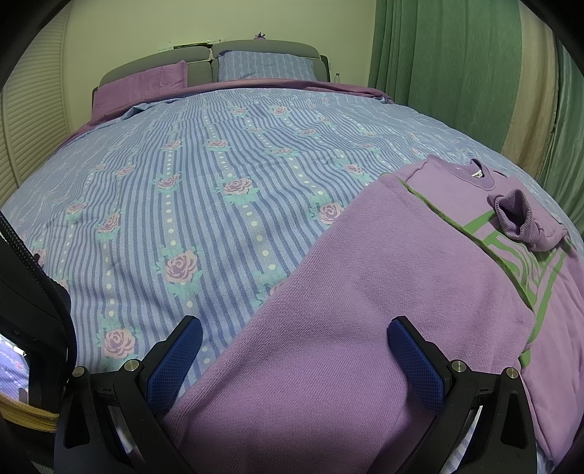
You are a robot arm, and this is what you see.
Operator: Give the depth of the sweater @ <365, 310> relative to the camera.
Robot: 93 mm
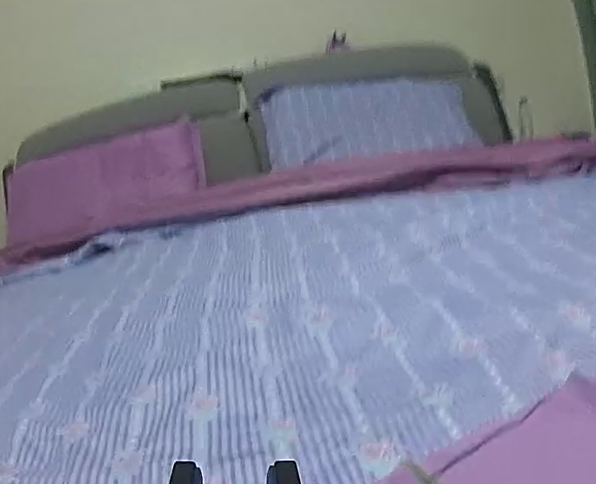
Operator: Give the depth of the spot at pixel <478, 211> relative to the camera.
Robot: 770 mm
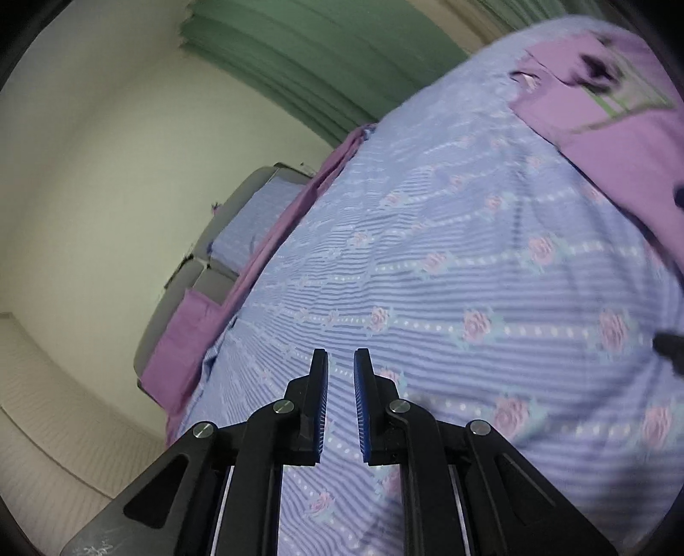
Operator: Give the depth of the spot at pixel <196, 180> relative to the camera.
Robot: 2019 mm
